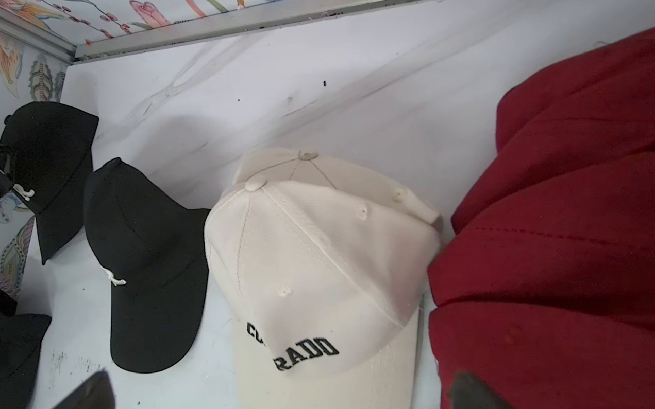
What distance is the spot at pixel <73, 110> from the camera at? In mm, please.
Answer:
Around 460 millimetres.
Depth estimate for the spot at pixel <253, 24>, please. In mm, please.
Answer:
About 403 millimetres.
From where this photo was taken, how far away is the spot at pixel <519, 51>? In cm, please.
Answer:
The camera is 27.0 centimetres from the spot at pixel <519, 51>.
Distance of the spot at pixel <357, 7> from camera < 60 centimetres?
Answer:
Yep.
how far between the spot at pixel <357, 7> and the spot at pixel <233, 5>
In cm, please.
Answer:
approx 17.2 centimetres
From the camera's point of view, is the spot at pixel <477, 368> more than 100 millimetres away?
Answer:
Yep.
